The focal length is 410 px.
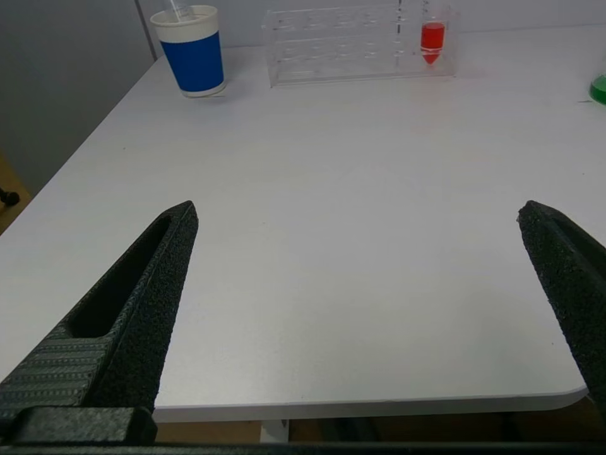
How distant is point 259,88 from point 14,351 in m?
0.40

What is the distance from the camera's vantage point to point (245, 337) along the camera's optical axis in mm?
249

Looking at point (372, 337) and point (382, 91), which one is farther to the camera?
point (382, 91)

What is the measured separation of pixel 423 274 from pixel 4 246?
0.33m

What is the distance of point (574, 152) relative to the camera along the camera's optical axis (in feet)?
1.17

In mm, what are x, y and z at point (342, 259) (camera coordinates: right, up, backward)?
(29, -23, -289)

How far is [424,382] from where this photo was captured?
215mm

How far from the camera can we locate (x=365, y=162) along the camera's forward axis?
1.239 ft

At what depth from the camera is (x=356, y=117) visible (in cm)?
44.8

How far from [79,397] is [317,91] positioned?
1.612 feet

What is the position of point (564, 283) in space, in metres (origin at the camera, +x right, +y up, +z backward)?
(0.064, -0.014, -0.095)

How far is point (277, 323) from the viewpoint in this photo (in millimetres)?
254

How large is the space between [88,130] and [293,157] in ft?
2.07

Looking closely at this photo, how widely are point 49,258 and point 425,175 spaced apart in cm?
31.3

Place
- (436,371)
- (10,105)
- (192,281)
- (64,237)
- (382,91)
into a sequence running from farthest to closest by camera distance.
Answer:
(10,105), (382,91), (64,237), (192,281), (436,371)

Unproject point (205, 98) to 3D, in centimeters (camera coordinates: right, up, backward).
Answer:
(-12.5, 16.6, -53.1)

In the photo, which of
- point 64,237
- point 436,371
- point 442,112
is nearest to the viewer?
point 436,371

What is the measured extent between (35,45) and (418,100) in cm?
67.7

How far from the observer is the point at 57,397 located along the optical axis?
66 millimetres

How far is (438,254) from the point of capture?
0.925 feet

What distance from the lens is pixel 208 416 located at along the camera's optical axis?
0.23 m

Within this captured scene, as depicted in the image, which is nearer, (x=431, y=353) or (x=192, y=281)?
(x=431, y=353)

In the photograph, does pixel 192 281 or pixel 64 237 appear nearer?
pixel 192 281
